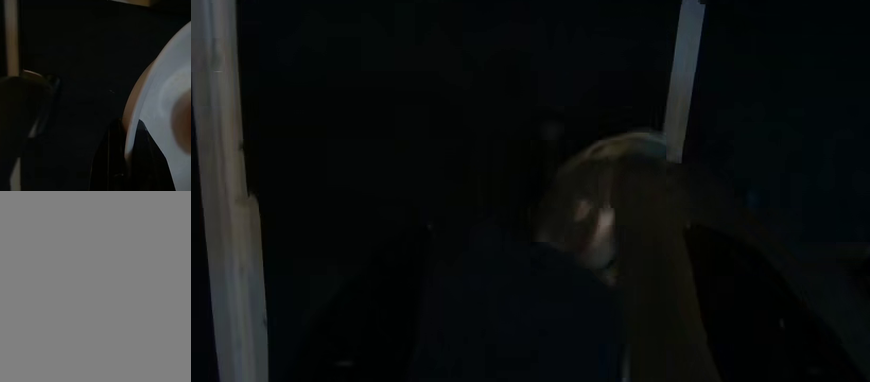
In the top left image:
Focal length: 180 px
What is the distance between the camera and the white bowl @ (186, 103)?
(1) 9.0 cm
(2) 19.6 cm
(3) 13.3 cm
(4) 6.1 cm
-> 3
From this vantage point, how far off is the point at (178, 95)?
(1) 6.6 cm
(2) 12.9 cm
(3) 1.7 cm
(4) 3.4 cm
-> 2
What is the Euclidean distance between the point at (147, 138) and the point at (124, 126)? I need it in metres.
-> 0.012 m
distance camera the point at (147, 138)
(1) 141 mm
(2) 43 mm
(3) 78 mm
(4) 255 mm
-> 3
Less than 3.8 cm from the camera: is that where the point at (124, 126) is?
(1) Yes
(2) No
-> 2
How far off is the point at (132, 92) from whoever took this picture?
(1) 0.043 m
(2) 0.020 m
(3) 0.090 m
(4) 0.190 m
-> 3
